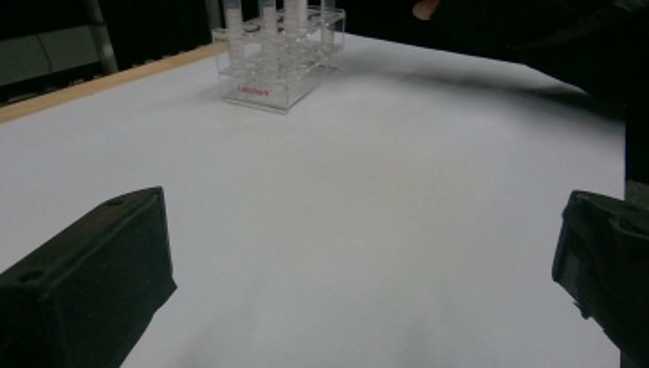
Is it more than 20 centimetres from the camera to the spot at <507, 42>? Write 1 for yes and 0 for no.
1
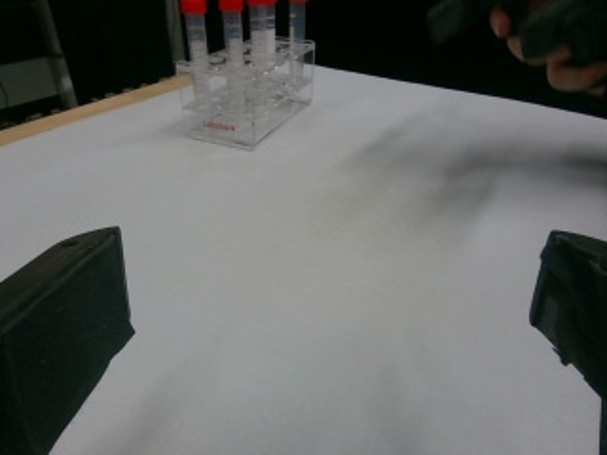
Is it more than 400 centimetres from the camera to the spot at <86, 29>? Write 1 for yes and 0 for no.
0
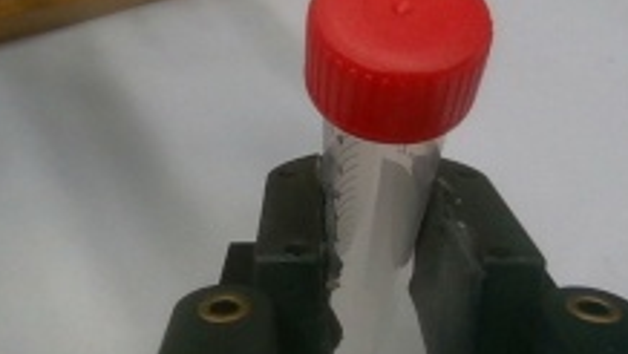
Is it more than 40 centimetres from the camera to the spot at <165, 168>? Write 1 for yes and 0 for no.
0
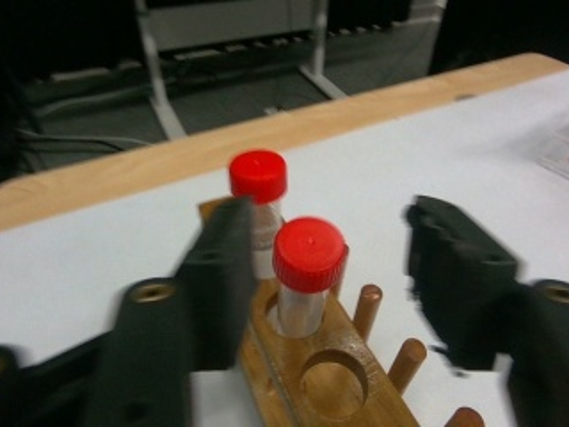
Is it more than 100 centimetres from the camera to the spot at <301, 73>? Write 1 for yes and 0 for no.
1
